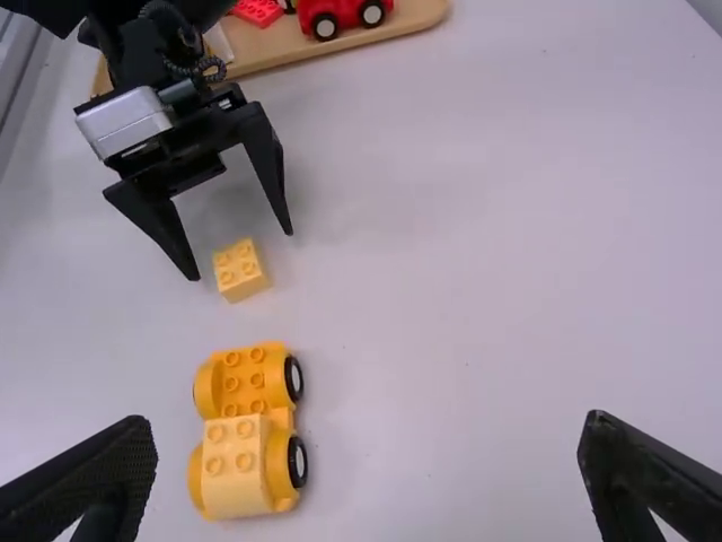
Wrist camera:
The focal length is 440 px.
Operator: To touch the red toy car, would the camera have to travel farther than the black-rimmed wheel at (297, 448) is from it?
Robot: yes
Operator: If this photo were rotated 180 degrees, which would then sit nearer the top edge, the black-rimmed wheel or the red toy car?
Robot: the black-rimmed wheel
